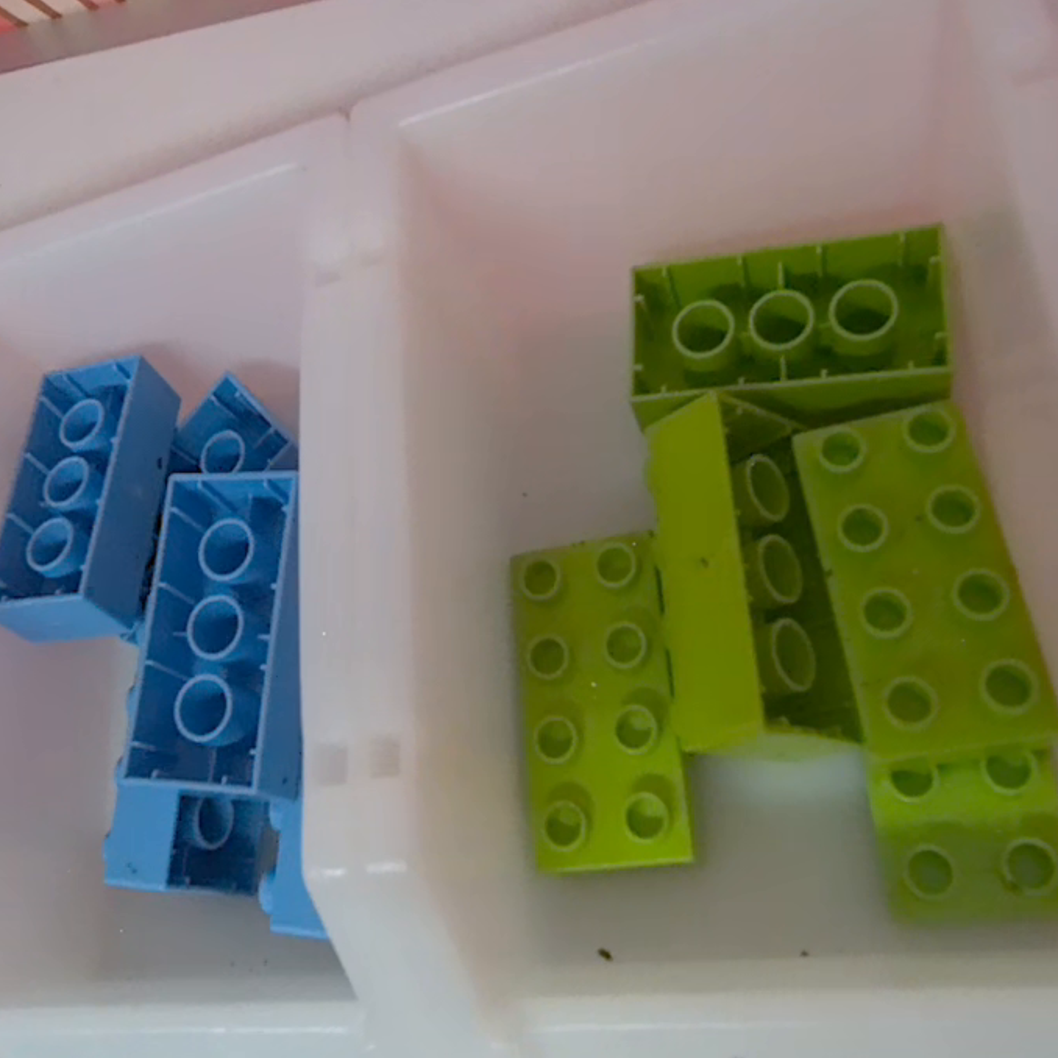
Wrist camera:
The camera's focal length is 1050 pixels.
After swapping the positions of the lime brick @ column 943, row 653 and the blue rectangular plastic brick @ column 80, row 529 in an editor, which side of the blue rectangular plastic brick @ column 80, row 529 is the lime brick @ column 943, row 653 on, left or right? Left
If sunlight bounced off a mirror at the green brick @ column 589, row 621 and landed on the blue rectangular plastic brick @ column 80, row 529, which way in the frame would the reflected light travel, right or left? Left
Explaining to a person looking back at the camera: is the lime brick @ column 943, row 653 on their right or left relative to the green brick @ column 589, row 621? Left
